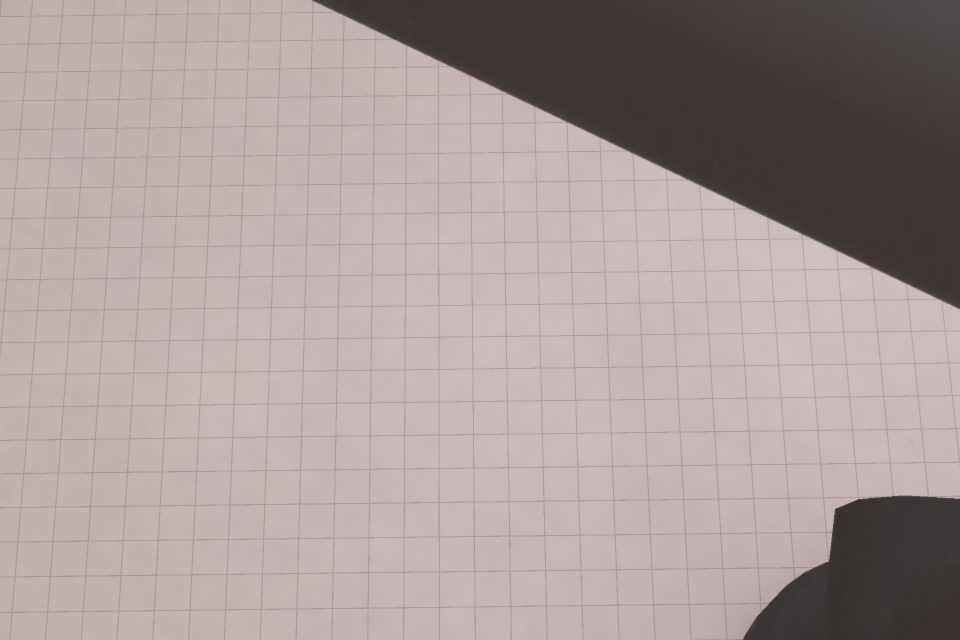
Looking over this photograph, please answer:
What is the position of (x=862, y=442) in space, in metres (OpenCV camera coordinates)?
(0.133, 0.043, 0.573)

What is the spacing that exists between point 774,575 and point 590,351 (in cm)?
10.1

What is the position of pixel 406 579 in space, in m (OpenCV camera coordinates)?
(-0.025, 0.088, 0.558)

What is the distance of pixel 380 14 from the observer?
0.286 meters

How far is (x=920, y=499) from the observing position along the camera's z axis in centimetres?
42.9

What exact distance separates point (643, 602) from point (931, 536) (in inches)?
5.90

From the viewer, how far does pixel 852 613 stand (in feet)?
1.414

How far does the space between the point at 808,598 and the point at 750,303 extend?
118 millimetres

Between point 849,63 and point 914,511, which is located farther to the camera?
point 914,511

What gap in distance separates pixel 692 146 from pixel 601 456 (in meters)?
0.320

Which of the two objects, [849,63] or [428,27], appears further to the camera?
[428,27]

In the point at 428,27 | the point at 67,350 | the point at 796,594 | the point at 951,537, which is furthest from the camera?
the point at 67,350

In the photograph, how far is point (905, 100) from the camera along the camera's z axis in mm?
238

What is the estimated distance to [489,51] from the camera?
27.5 centimetres

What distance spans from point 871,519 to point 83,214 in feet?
1.032

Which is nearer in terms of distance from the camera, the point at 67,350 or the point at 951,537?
the point at 951,537

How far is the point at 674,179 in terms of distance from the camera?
0.607 metres

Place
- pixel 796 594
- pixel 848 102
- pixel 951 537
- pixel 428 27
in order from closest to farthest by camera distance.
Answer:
pixel 848 102 < pixel 428 27 < pixel 951 537 < pixel 796 594

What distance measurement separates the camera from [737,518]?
0.564 meters

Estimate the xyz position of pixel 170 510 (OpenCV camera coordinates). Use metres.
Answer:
(-0.107, 0.066, 0.567)

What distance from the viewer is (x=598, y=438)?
1.884 ft

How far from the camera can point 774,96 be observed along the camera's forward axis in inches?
9.71

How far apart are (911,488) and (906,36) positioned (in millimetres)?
354
